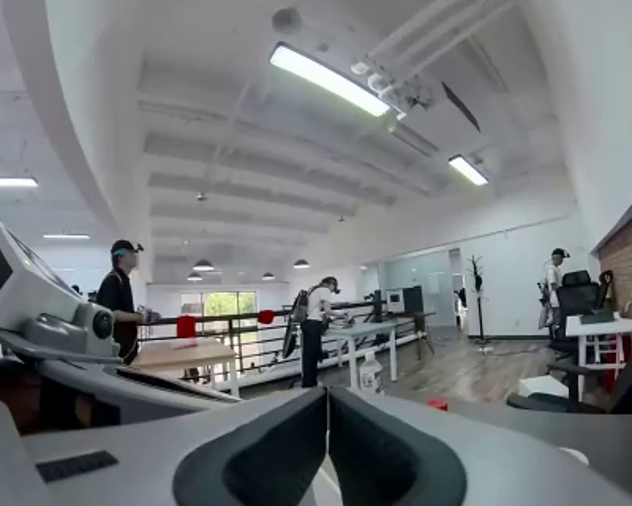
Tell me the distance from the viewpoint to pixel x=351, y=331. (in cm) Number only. 264.6
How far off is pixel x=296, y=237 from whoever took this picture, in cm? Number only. 646.0
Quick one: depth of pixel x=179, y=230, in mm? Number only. 5940
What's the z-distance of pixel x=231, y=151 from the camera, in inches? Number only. 147.4
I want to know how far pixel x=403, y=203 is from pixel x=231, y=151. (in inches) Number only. 164.5
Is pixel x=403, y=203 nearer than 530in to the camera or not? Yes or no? Yes.
